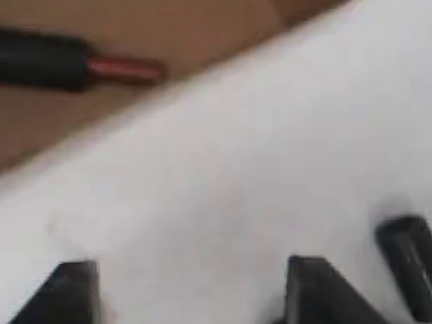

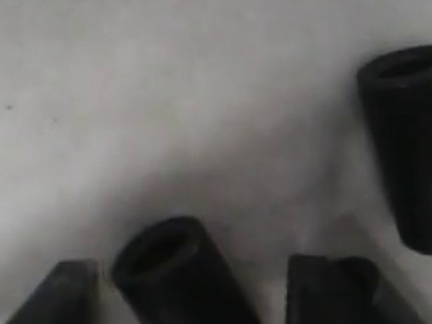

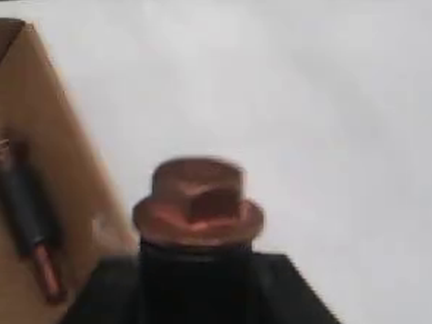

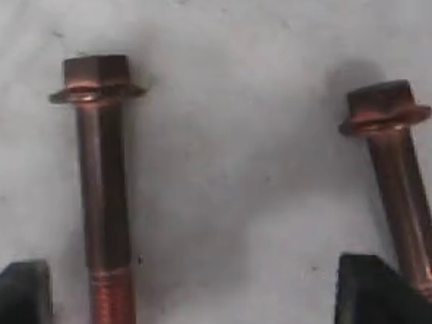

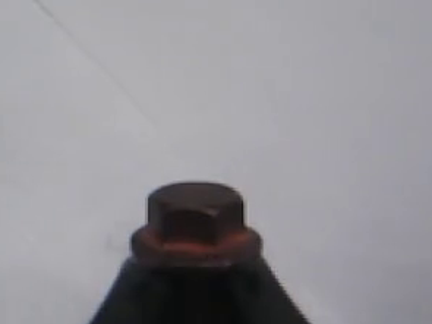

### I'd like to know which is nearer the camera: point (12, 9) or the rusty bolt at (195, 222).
the rusty bolt at (195, 222)

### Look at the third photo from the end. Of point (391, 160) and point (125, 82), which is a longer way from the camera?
point (391, 160)

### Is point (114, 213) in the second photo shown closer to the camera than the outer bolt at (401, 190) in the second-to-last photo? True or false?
true

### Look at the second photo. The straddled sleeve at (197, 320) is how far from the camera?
12.4 centimeters

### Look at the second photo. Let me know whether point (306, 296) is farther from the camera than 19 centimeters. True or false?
false

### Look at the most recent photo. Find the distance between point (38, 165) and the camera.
54.6 centimeters

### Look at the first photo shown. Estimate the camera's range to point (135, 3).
24.7 centimeters

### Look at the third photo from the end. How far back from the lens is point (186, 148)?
30.6 centimeters

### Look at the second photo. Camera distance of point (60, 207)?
12.8 centimeters

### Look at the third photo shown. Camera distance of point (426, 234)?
35.1 centimeters

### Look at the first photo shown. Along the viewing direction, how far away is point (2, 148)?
23.5 centimeters

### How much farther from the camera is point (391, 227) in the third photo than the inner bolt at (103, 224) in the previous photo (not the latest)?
19.7 centimeters

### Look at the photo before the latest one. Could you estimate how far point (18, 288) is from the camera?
10.3 centimeters

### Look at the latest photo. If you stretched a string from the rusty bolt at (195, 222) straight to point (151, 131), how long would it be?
56.8 centimeters

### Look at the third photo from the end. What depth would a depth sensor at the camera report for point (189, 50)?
33.2 centimeters

